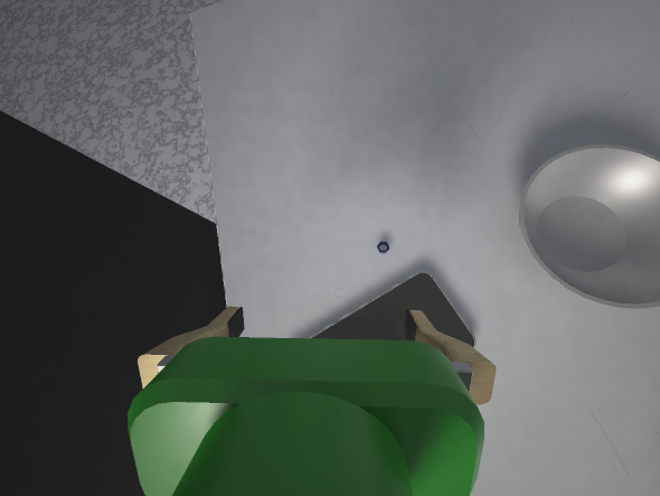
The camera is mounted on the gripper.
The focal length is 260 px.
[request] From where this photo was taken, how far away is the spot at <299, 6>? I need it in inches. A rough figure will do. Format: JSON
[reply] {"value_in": 13}
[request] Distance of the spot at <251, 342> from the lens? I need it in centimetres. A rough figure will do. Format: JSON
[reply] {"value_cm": 9}
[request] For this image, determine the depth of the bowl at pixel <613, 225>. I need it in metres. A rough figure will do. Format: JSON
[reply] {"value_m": 0.20}
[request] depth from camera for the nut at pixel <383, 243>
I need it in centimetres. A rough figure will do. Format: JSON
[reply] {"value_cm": 23}
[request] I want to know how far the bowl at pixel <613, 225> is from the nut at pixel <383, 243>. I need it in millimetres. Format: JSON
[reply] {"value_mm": 182}
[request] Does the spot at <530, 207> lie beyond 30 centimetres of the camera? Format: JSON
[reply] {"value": false}
